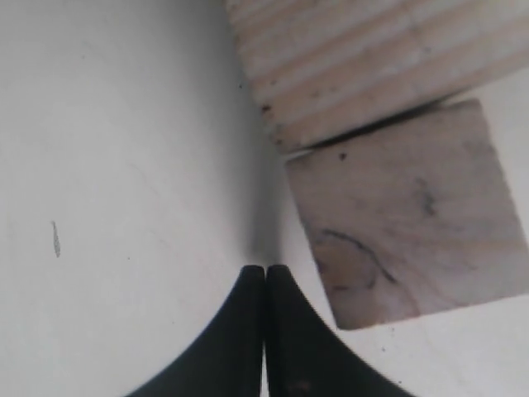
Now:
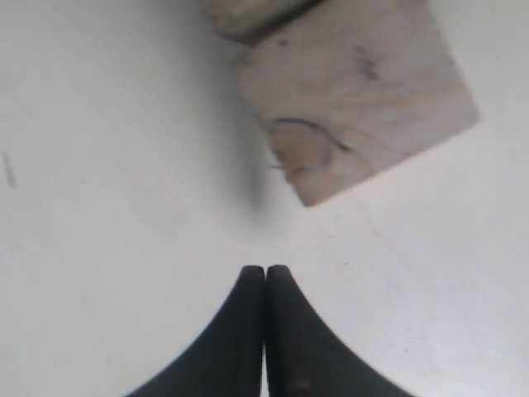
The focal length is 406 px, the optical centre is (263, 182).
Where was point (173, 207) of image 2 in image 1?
[213, 293]
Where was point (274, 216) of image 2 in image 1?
hidden
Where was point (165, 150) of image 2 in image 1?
[211, 235]
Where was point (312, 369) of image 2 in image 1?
on the gripper
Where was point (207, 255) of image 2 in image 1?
hidden
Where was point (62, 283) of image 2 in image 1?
[90, 356]
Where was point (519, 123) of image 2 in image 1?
out of view
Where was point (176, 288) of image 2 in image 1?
hidden
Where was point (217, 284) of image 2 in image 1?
hidden
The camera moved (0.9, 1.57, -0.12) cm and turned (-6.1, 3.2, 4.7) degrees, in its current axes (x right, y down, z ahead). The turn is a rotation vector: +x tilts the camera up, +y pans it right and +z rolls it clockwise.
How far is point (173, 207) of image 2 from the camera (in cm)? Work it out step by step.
In image 1: (213, 293)
Lens distortion: small
Without the rotation = (213, 293) rotated by (6.1, -3.2, -4.7) degrees = (199, 253)
Shift in y = 253 - 207 = 46 px
Pixels from centre = 253 - 182 = 71 px
Depth = (focal length * move down - pixels from centre * move ahead) / shift = (406 * 1.57 - 71 * (-0.12)) / 46 = (637.42 - (-8.52)) / 46 = 645.94 / 46 = 14.0 cm
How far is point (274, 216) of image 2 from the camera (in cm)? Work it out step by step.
In image 1: hidden, so can't triangulate
Depth ~ 13.6 cm
